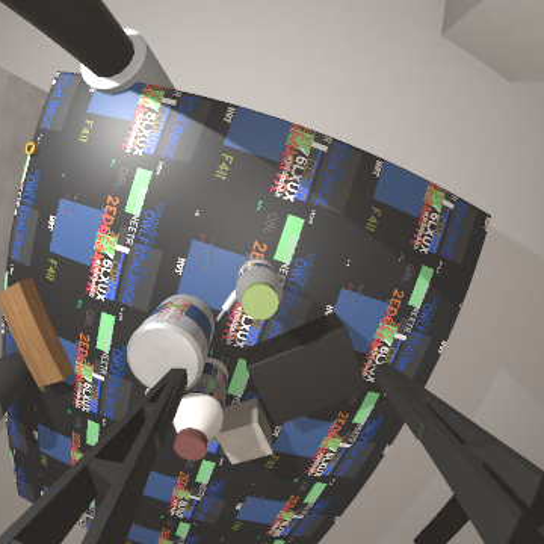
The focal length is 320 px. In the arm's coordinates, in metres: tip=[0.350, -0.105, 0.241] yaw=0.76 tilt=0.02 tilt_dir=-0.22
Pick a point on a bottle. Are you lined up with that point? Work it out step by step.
Bottle: pixel (259, 293)
Spot straight below the gripper: (263, 278)
Gap right in the picture ≈ -0.005 m
Gap up in the picture ≈ -0.008 m
Picture right, in the arm's axes = (cos(yaw), sin(yaw)) = (cos(0.76), sin(0.76)) = (0.725, 0.689)
Picture up, in the arm's axes = (-sin(yaw), cos(yaw)) = (-0.689, 0.725)
Move = gap right × picture right + gap up × picture up = -0.005 × (0.725, 0.689) + (-0.008) × (-0.689, 0.725) = (0.002, -0.009) m
New position = tip + move = (0.350, -0.105) + (0.002, -0.009) = (0.352, -0.114) m
Distance to move = √(0.002² + (-0.009)²) = 0.009 m
Lined up (within 0.02 m)? 0.009 < 0.02, so yes
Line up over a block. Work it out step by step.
Block: pixel (245, 432)
Spot straight below the gripper: (263, 278)
Gap right in the picture ≈ -0.020 m
Gap up in the picture ≈ -0.196 m
Picture right, in the arm's axes = (cos(yaw), sin(yaw)) = (cos(0.76), sin(0.76)) = (0.725, 0.689)
Picture up, in the arm's axes = (-sin(yaw), cos(yaw)) = (-0.689, 0.725)
Move = gap right × picture right + gap up × picture up = -0.020 × (0.725, 0.689) + (-0.196) × (-0.689, 0.725) = (0.121, -0.156) m
New position = tip + move = (0.350, -0.105) + (0.121, -0.156) = (0.471, -0.261) m
Distance to move = √(0.121² + (-0.156)²) = 0.197 m
Lined up before the move (within 0.02 m)? 0.197 ≥ 0.02, so no
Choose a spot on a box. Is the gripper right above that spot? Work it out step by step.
Box: pixel (306, 369)
Spot straight below the gripper: (263, 278)
Gap right in the picture ≈ 0.047 m
Gap up in the picture ≈ -0.110 m
Picture right, in the arm's axes = (cos(yaw), sin(yaw)) = (cos(0.76), sin(0.76)) = (0.725, 0.689)
Picture up, in the arm's axes = (-sin(yaw), cos(yaw)) = (-0.689, 0.725)
Move = gap right × picture right + gap up × picture up = 0.047 × (0.725, 0.689) + (-0.110) × (-0.689, 0.725) = (0.110, -0.047) m
New position = tip + move = (0.350, -0.105) + (0.110, -0.047) = (0.460, -0.152) m
Distance to move = √(0.110² + (-0.047)²) = 0.120 m
Lined up (within 0.02 m)? 0.120 ≥ 0.02, so no
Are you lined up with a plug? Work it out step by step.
Plug: pixel (227, 304)
Spot straight below the gripper: (263, 278)
Gap right in the picture ≈ -0.039 m
Gap up in the picture ≈ -0.048 m
Picture right, in the arm's axes = (cos(yaw), sin(yaw)) = (cos(0.76), sin(0.76)) = (0.725, 0.689)
Picture up, in the arm's axes = (-sin(yaw), cos(yaw)) = (-0.689, 0.725)
Move = gap right × picture right + gap up × picture up = -0.039 × (0.725, 0.689) + (-0.048) × (-0.689, 0.725) = (0.005, -0.062) m
New position = tip + move = (0.350, -0.105) + (0.005, -0.062) = (0.355, -0.167) m
Distance to move = √(0.005² + (-0.062)²) = 0.062 m
Lined up (within 0.02 m)? 0.062 ≥ 0.02, so no
